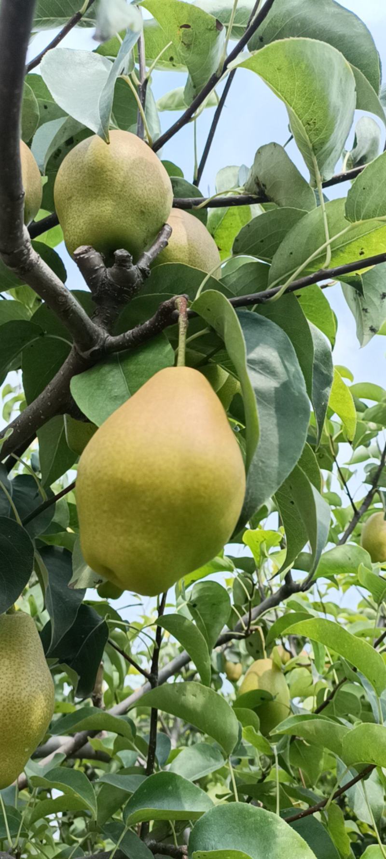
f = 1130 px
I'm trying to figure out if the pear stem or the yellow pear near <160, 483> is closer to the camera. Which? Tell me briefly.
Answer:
The yellow pear sits closer.
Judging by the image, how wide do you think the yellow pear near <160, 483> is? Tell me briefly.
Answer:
0.065 m or so.
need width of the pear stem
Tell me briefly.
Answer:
The pear stem: about 0.004 m.
